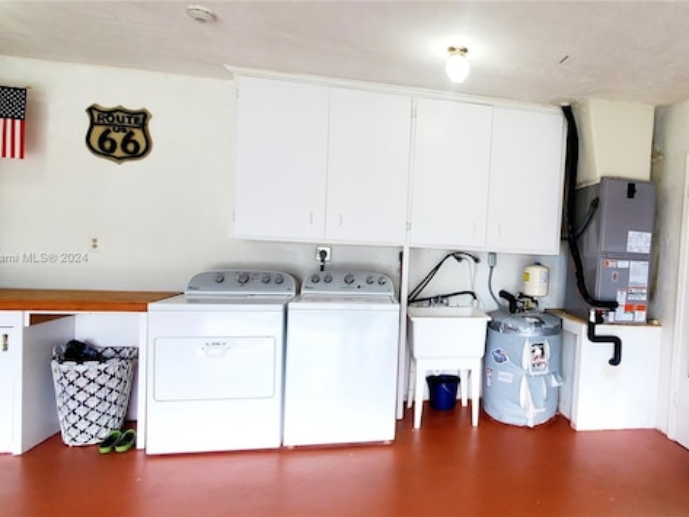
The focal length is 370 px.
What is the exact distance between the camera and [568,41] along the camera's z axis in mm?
1867

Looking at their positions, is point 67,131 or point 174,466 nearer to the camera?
point 174,466

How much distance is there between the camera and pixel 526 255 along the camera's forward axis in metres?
3.14

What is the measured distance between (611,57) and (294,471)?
3.00 m

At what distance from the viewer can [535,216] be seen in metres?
2.72

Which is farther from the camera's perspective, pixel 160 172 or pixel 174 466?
pixel 160 172

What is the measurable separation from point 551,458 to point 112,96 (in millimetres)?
3899

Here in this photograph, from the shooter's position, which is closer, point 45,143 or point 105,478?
point 105,478

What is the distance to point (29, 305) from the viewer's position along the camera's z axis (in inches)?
88.1

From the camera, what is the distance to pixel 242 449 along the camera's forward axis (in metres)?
2.33

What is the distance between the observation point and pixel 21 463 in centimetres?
222

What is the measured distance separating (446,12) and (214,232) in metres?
2.11

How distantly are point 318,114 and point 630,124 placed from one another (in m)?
2.31

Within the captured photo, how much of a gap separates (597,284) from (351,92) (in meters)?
2.24

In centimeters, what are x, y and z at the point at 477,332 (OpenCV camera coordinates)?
(98, 55, 262)

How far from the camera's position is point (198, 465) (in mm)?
2215

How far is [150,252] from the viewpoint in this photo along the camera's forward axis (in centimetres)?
283

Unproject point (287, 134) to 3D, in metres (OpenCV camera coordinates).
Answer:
(-0.38, -0.85, 2.53)

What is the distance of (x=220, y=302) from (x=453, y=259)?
1890 mm

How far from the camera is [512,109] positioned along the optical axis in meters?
2.68

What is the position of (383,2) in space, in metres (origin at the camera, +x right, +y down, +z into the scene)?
(0.19, -1.18, 1.67)
